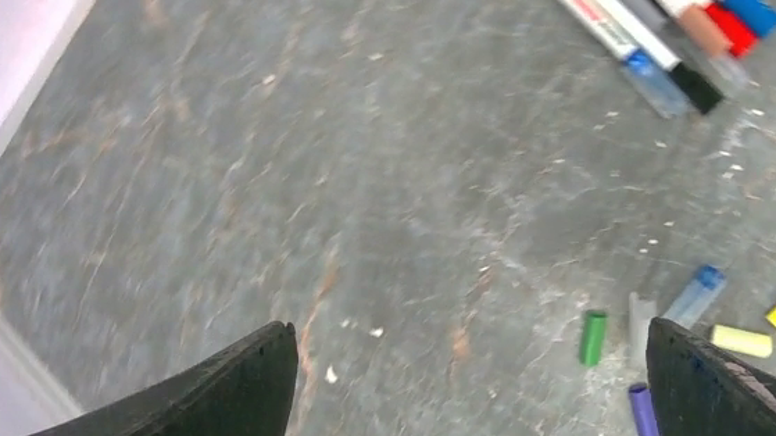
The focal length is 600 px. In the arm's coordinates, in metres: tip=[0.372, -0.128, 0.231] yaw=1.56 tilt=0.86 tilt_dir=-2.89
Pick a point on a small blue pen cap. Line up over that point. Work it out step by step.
Small blue pen cap: pixel (743, 2)
Going straight down, the gripper lands at: (581, 267)
Offset right in the image ≈ 0.086 m
Offset up in the image ≈ 0.142 m
Image right, in the arm's axes = (cos(yaw), sin(yaw)) = (cos(1.56), sin(1.56)) = (0.011, 1.000)
Image up, in the arm's axes = (-sin(yaw), cos(yaw)) = (-1.000, 0.011)
Move = offset right × image right + offset up × image up = 0.086 × (0.011, 1.000) + 0.142 × (-1.000, 0.011) = (-0.141, 0.088) m
Goal = tip + move = (0.372, -0.128) + (-0.141, 0.088) = (0.231, -0.040) m
Distance to move = √((-0.141)² + 0.088²) = 0.166 m
Lined up before the move (within 0.02 m)? 0.166 ≥ 0.02, so no
